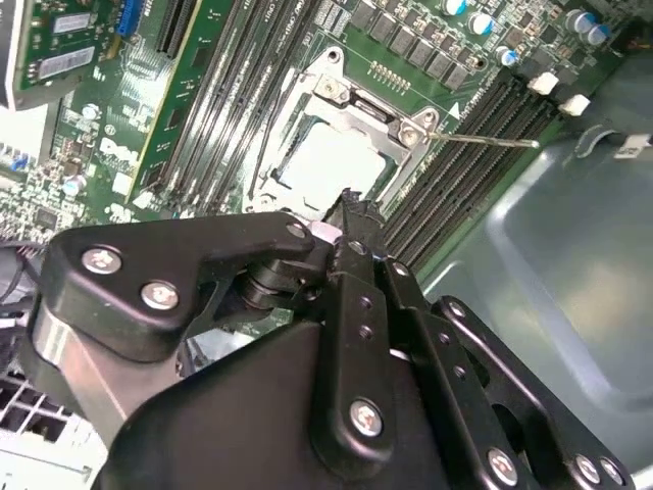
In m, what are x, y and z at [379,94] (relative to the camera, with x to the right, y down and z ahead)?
(0.026, -0.072, 0.196)

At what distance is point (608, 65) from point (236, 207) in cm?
20.0

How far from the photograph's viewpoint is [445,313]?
0.116m

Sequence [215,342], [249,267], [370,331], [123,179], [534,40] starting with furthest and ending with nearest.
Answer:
[215,342] > [123,179] > [534,40] > [249,267] > [370,331]

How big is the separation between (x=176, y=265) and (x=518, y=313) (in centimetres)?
16.1

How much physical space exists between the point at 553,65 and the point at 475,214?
8.3cm

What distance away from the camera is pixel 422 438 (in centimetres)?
7.2

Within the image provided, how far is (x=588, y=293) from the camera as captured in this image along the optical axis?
159mm

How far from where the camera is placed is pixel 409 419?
75 millimetres

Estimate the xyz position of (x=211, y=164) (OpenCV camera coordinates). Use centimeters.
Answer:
(-6.0, -4.2, 21.5)

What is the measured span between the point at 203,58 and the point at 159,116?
3.3 cm

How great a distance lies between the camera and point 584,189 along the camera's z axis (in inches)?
7.20

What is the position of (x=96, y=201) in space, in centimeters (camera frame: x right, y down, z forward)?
(-13.1, -2.4, 23.0)

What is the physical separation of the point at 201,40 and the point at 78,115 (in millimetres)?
86

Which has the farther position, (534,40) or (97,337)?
(534,40)

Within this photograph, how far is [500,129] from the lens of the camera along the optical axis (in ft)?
0.669

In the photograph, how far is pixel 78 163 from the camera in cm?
21.5

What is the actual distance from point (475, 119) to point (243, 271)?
0.152m

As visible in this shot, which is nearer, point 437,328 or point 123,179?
point 437,328

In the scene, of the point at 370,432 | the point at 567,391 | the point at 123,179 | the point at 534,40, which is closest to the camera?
the point at 370,432

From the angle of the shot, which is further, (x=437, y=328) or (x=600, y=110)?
(x=600, y=110)

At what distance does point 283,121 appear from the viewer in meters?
0.202

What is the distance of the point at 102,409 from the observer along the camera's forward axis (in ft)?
0.207
